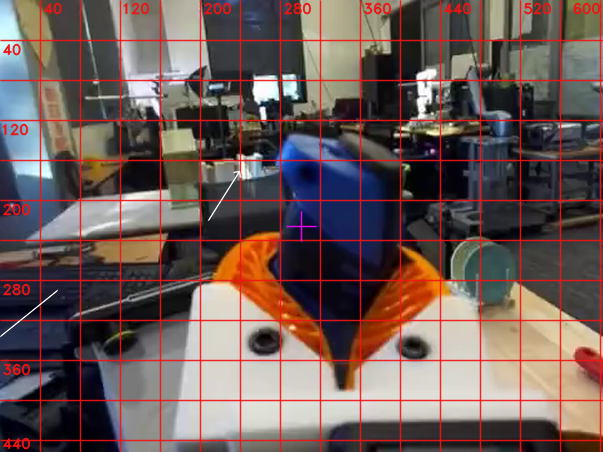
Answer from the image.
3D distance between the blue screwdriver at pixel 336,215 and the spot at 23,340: 0.98m.
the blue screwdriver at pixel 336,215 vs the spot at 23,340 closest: The blue screwdriver at pixel 336,215.
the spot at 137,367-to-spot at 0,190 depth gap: 1.40m.
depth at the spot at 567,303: 2.84m.
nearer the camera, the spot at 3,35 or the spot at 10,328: The spot at 10,328.
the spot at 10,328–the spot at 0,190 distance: 0.93m.
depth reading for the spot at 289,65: 6.02m.
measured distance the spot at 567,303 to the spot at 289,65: 4.51m.
